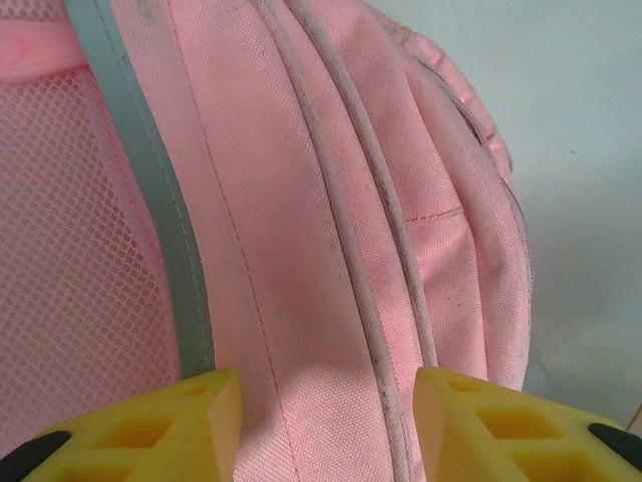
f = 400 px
The range offset of the spot at pixel (444, 337) beyond the spot at pixel (262, 122) is 3 centimetres.
The range offset of the spot at pixel (488, 56) beyond the spot at pixel (462, 118) is 10 centimetres.
The range offset of the spot at pixel (594, 144) beyond the spot at pixel (474, 271) is 13 centimetres.
The spot at pixel (335, 328) is at a depth of 11 centimetres.
